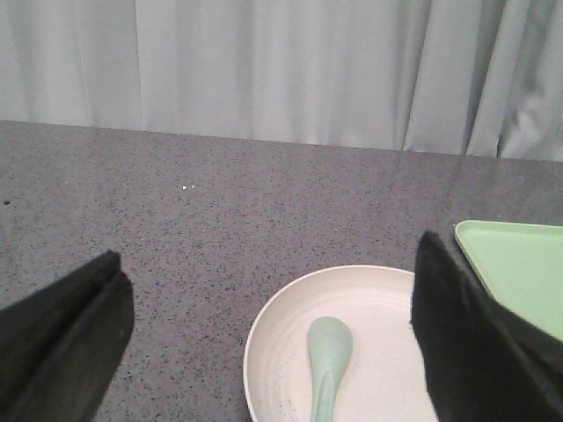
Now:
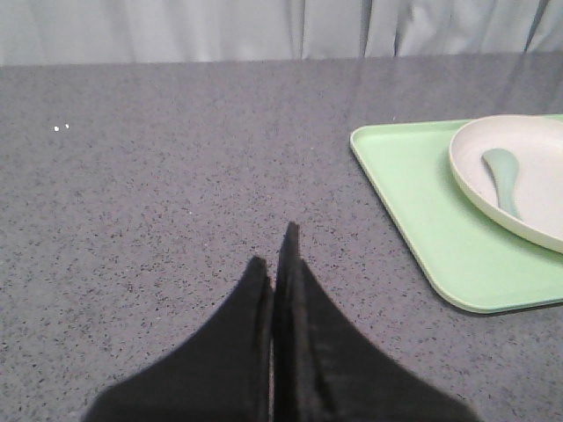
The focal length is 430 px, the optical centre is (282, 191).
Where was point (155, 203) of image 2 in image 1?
[265, 264]
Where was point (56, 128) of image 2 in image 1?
[184, 187]
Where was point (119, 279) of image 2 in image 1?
[230, 330]
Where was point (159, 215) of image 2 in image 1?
[268, 276]
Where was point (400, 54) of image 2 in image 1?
[503, 156]
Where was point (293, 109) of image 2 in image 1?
[395, 195]
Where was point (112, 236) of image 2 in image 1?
[226, 289]
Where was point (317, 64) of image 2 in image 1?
[418, 156]
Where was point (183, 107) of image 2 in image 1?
[292, 182]
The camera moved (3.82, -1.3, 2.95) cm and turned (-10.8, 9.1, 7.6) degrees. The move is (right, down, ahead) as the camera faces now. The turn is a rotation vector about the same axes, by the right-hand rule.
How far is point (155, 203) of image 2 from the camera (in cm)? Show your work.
In image 1: (265, 264)
Lens distortion: small
Corrected for the turn = (265, 264) rotated by (10.8, -9.1, -7.6) degrees = (201, 189)
Shift in x = 201 - 155 = 46 px
Pixels from centre = 201 - 282 = -81 px
Depth = (focal length · move right - pixels from centre · move ahead) / shift = (430 · 3.82 - (-81) · 2.95) / 46 = (1642.6 - (-238.95)) / 46 = 1881.55 / 46 = 40.9 cm
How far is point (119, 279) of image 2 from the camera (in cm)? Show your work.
In image 1: (230, 330)
Lens distortion: small
Corrected for the turn = (230, 330) rotated by (10.8, -9.1, -7.6) degrees = (176, 257)
Shift in x = 176 - 119 = 57 px
Pixels from centre = 176 - 282 = -106 px
Depth = (focal length · move right - pixels from centre · move ahead) / shift = (430 · 3.82 - (-106) · 2.95) / 57 = (1642.6 - (-312.7)) / 57 = 1955.3 / 57 = 34.3 cm
